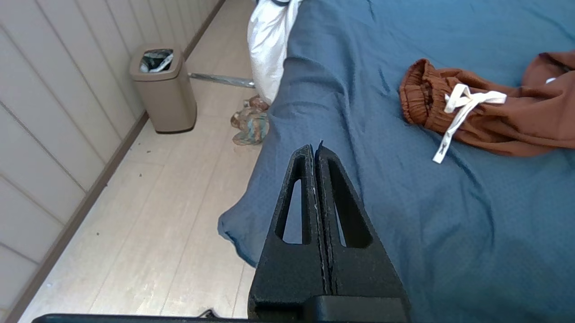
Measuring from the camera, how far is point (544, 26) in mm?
684

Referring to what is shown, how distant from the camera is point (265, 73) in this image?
979 mm

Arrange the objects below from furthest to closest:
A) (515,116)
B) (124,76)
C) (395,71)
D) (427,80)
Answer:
1. (124,76)
2. (395,71)
3. (427,80)
4. (515,116)

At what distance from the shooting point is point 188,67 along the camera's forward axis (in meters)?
1.457

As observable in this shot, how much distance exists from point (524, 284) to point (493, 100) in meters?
0.237

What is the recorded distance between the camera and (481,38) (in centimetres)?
64.2

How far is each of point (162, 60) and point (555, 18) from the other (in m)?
1.183

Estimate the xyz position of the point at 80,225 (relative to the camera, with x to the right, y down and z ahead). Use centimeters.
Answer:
(-66.7, 19.0, 94.1)

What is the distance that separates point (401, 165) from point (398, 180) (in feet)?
0.083

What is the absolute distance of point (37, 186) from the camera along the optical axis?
80.0 centimetres

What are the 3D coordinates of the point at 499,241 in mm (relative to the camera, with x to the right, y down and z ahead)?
(269, 95, 373)

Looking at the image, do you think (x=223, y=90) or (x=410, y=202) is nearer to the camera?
(x=410, y=202)

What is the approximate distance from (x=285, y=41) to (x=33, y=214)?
85.6 centimetres

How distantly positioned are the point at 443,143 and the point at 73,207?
1045 millimetres

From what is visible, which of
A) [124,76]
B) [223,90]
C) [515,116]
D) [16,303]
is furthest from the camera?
[223,90]

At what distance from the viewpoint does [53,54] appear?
0.774m

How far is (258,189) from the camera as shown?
1.356 ft

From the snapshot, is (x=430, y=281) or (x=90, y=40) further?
(x=90, y=40)

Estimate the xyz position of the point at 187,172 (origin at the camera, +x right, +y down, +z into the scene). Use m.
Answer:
(-0.363, 0.023, 1.066)

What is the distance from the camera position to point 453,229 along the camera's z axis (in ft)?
1.244

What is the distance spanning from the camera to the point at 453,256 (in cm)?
37.8

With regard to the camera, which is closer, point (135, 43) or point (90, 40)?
point (90, 40)

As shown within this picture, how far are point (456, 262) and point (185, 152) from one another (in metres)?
0.982
